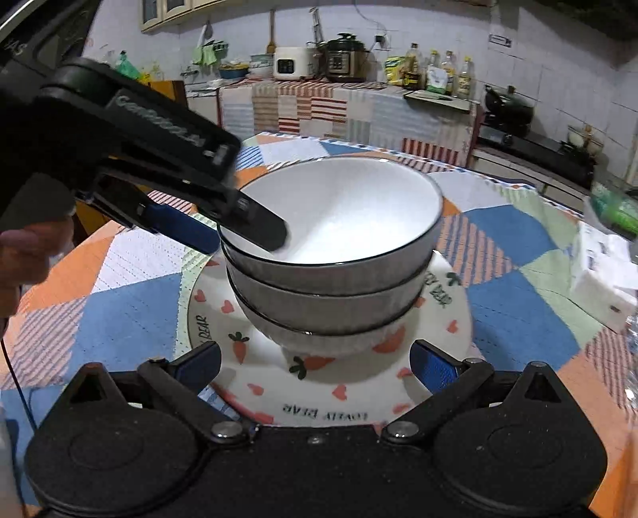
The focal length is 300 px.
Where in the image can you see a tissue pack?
[602, 275]

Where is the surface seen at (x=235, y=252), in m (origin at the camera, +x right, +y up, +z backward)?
(-0.036, 0.010, -0.129)

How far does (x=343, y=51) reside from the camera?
3.898 ft

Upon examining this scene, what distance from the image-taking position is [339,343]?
0.145 metres

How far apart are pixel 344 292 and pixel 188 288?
0.716 feet

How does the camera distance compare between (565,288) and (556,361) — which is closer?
(556,361)

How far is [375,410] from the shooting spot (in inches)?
6.15

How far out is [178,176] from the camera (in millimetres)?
97

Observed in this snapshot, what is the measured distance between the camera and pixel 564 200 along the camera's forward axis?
3.027ft

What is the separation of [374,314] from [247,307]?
0.207 ft

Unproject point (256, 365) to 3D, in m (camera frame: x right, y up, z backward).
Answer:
(-0.040, -0.059, -0.188)

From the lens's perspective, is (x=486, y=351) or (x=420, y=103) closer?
(x=486, y=351)

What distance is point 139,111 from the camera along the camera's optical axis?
75 millimetres

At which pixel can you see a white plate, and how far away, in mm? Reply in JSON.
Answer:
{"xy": [319, 407], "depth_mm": 164}

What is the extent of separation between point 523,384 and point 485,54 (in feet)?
5.552

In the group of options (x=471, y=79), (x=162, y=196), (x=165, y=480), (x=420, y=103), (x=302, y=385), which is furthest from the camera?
(x=471, y=79)

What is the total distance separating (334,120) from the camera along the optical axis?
1.260 m

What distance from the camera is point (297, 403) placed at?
0.537 ft

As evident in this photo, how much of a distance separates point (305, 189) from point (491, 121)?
53.58 inches
